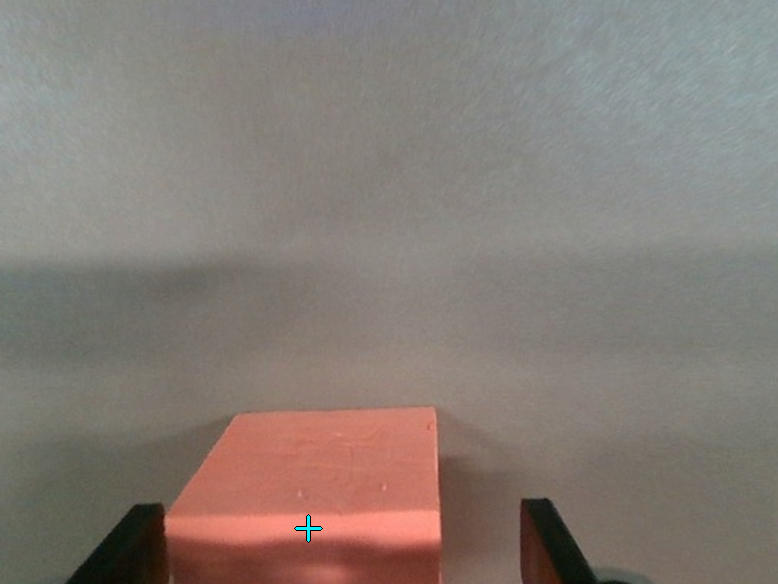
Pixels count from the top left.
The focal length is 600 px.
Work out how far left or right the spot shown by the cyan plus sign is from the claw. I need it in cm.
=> Close to 0.6cm to the left.
